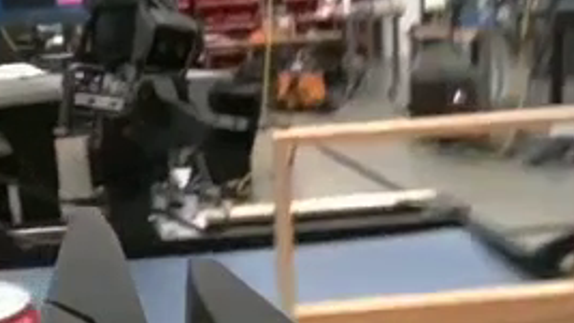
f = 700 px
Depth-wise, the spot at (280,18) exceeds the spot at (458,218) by 348.9 cm.
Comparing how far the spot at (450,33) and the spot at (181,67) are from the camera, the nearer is the spot at (181,67).
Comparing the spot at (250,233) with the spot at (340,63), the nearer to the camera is the spot at (250,233).
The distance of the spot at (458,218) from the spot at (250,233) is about 25.4 cm.
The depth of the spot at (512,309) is 59.1 cm.
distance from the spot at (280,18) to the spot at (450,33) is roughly 102.2 cm
